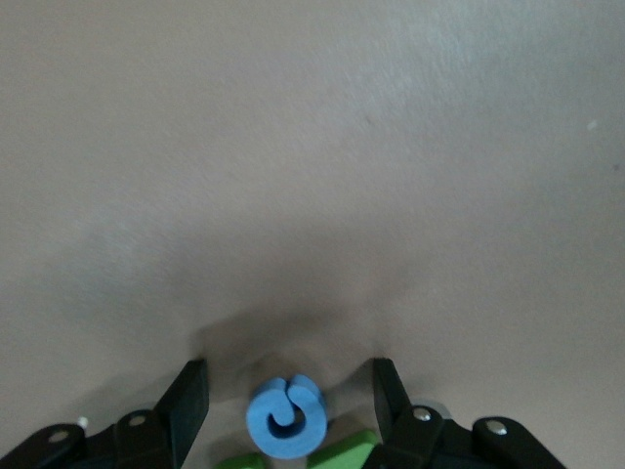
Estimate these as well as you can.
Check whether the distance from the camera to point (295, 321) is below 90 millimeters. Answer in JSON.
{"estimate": false}
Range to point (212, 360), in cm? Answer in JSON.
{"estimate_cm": 15.3}
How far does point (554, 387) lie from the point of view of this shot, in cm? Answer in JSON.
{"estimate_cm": 15.3}
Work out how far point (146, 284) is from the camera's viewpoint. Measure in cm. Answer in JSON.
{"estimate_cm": 14.9}
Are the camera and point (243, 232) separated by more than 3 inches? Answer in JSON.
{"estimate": true}
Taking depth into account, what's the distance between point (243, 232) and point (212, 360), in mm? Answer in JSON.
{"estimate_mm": 54}
